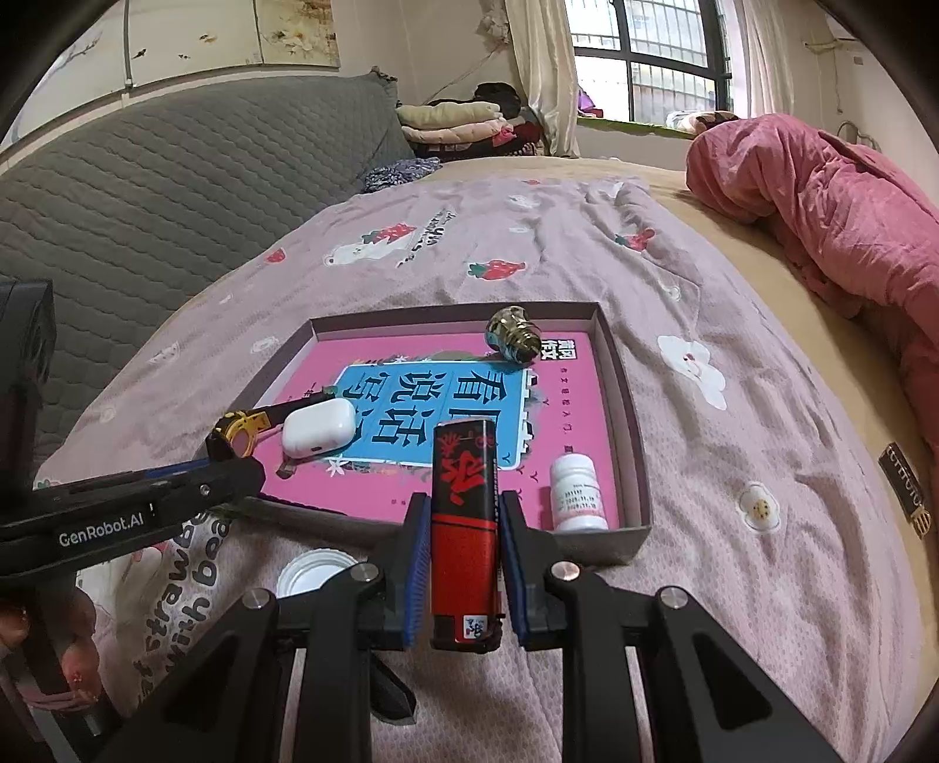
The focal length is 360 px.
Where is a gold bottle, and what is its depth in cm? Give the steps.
Position in the image: (514, 334)
Edges: (495, 313), (531, 361)
Span in pixels = √((531 − 495)² + (361 − 313)²) = 60 px
Real span ≈ 4.8 cm
Depth = focal length × real span ÷ span in pixels = 360 × 4.8 ÷ 60 = 28.8 cm
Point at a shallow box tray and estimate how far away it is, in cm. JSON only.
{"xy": [635, 462], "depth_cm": 18.3}
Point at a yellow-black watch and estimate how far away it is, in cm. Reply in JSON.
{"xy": [237, 434], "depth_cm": 23.6}
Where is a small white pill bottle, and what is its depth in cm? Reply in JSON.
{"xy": [580, 493], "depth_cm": 16.7}
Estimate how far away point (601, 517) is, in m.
0.16
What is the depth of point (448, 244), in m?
0.51
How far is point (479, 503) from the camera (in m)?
0.11
